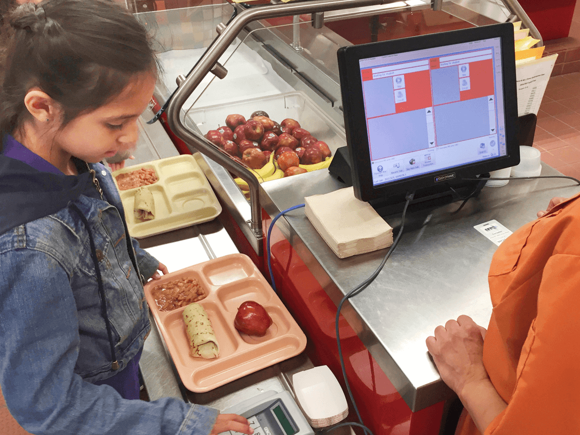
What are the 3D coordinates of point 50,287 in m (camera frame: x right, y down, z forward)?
(-0.41, 0.12, 0.88)

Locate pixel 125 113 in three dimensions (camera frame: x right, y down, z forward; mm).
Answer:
(-306, -194, 938)

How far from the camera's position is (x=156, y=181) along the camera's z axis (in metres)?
1.98

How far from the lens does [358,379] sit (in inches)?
47.0

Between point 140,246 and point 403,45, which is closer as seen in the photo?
point 403,45

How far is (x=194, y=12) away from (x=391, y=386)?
1.71 metres

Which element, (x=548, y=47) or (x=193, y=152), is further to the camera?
(x=548, y=47)

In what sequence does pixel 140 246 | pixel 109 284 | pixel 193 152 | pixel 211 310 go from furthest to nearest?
pixel 193 152 → pixel 140 246 → pixel 211 310 → pixel 109 284

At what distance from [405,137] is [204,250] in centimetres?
88

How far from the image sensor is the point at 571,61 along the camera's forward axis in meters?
5.12

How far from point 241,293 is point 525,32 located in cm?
120

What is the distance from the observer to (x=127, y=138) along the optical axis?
97 cm

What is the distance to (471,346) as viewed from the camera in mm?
925

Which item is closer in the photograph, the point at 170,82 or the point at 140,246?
the point at 140,246

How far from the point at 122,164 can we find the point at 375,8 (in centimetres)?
115

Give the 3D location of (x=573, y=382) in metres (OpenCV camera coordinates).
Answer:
(0.37, 0.22, 0.63)

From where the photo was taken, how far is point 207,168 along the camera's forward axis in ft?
6.35

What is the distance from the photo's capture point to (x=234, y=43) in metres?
1.91

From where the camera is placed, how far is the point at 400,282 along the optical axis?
3.70ft

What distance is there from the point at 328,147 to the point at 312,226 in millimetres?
751

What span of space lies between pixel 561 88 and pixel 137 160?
4527 millimetres

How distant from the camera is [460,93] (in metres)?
1.20

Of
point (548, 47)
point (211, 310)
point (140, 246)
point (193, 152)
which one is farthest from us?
point (548, 47)
